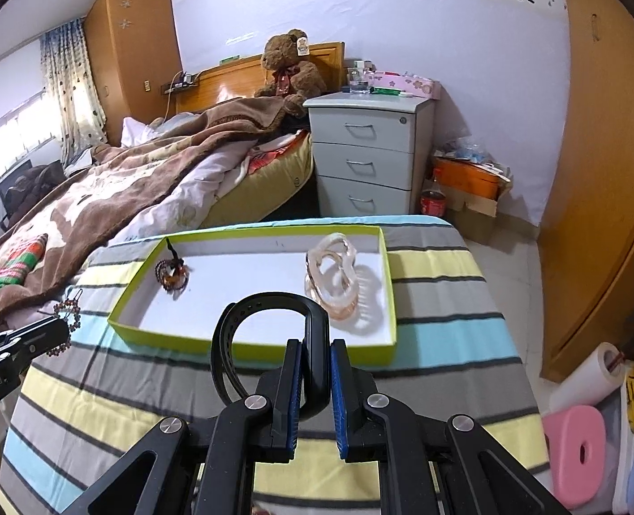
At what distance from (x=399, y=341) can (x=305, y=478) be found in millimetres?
131

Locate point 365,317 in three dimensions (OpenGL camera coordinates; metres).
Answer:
(0.043, -0.053, -0.236)

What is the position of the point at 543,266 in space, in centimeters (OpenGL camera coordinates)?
(95.4, -1.3, -87.0)

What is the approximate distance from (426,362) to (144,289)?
0.30m

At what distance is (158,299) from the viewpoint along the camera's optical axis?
0.27 m

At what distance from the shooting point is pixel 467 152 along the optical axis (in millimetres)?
983

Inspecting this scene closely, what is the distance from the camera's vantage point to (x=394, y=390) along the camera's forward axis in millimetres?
182

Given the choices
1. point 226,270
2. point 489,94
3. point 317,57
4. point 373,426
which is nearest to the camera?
point 373,426

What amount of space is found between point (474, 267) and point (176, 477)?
31.3 centimetres

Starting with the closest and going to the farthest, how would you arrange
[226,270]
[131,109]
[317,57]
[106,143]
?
[226,270] → [317,57] → [131,109] → [106,143]

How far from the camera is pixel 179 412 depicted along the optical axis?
0.17 m

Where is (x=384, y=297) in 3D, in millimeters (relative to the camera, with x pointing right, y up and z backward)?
(63, -36, -250)

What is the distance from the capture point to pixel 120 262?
34.6cm

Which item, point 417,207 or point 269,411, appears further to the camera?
point 417,207

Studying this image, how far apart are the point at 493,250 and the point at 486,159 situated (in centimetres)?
39.9

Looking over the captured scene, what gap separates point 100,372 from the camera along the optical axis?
0.653 ft

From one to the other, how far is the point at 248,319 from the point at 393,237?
192 millimetres

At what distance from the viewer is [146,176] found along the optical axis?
2.813 ft

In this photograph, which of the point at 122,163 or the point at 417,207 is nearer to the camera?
the point at 417,207

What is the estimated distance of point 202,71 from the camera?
146.1 centimetres

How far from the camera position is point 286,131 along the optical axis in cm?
102.8

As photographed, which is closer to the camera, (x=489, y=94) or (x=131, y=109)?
(x=489, y=94)

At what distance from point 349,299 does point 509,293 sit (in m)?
0.93
